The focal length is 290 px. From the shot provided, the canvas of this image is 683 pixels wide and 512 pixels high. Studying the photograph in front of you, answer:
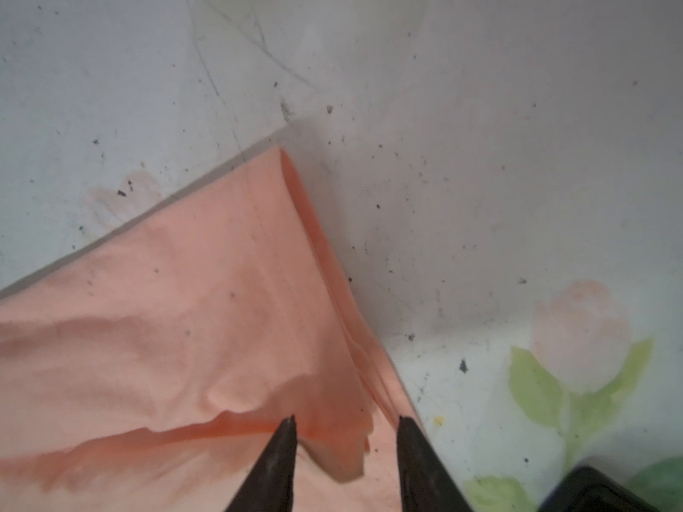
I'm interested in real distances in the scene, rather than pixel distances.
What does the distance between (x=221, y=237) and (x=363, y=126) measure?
0.232 ft

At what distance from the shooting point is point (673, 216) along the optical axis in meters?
0.109

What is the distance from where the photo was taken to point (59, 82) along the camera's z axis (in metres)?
0.121

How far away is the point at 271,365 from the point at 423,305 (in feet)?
0.225

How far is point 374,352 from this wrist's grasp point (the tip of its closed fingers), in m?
0.037

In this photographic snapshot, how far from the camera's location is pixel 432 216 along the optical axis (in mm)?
116

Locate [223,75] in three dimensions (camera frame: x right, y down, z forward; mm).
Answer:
(-46, -65, 116)

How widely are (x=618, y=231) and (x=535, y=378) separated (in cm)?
6.4

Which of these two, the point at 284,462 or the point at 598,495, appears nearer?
the point at 284,462

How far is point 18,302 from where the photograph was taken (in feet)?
0.425

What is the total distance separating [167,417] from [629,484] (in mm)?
208

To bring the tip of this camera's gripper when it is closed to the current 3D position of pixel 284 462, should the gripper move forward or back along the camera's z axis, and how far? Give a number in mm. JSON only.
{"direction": "back", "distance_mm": 20}

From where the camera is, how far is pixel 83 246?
128 millimetres

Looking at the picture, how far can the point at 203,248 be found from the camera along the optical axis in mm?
121

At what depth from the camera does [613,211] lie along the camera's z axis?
110 mm

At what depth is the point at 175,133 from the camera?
0.392 feet

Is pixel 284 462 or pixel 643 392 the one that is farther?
pixel 643 392

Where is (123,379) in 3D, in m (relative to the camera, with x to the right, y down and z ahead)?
(-0.094, 0.050, 0.124)

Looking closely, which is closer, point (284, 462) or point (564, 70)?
point (284, 462)

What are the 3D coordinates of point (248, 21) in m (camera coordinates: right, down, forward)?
(-0.035, -0.082, 0.113)

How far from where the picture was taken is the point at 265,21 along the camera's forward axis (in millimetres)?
112

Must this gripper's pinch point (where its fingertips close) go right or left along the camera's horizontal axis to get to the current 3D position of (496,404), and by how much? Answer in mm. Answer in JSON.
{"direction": "right", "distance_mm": 67}

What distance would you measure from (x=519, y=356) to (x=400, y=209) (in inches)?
3.06

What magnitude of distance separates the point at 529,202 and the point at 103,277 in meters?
0.178

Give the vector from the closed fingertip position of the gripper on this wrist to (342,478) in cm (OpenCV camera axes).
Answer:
(-0.1, 4.0, 3.5)
